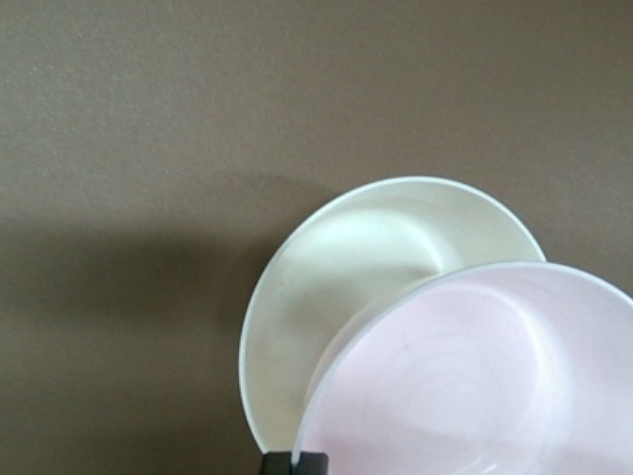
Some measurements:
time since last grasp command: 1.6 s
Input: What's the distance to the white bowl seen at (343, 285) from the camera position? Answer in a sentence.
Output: The white bowl seen at (343, 285) sits 24.4 centimetres from the camera.
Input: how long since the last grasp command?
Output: It's been 1.6 s since the last grasp command.
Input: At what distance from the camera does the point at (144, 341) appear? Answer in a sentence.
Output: Measured from the camera, the point at (144, 341) is 22.5 centimetres away.
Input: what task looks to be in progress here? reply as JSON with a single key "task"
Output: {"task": "stacking one bowl into another"}
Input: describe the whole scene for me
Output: A pale pink bowl, apparently held at its rim by a dark gripper at the bottom edge, overlaps a cream-white bowl. Both are over a plain brown surface, with a soft shadow to the left. Both bowls look empty.
